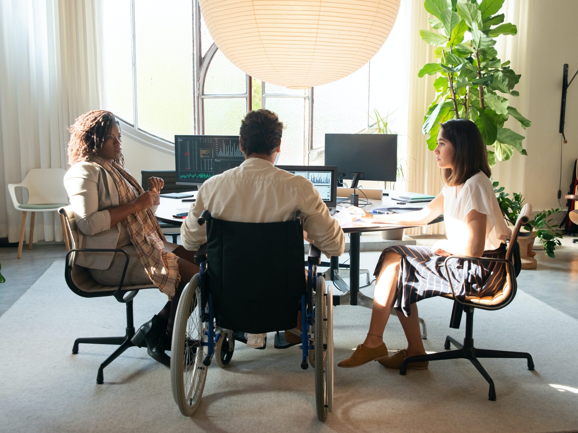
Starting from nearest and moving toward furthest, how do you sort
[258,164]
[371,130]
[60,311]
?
[258,164] < [60,311] < [371,130]

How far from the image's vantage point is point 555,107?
5281 millimetres

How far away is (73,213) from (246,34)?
105 cm

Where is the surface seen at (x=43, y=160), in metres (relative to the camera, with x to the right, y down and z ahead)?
(-2.31, -0.53, 4.76)

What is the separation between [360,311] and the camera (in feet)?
10.3

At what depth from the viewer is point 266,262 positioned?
1.75 meters

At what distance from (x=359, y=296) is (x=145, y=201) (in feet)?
4.78

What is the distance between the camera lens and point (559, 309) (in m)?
3.14

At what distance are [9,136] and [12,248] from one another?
3.45 feet

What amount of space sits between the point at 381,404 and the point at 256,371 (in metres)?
0.61

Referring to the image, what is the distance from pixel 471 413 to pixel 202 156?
218cm

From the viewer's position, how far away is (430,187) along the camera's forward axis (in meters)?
5.16

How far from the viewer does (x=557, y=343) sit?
2604mm

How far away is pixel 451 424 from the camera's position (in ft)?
6.09

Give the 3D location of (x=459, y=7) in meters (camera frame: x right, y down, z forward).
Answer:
(1.41, -1.73, 4.10)

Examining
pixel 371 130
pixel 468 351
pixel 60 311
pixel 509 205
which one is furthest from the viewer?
pixel 371 130

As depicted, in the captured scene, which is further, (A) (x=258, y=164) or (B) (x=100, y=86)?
(B) (x=100, y=86)

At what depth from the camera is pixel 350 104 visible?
5411mm

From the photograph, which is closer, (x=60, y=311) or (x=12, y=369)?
(x=12, y=369)

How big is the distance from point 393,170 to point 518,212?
1599mm

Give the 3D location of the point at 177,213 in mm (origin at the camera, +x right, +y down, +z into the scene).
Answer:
(-590, -16, 2656)

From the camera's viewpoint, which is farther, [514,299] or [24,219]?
[24,219]

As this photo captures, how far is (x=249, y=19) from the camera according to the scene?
2064 millimetres
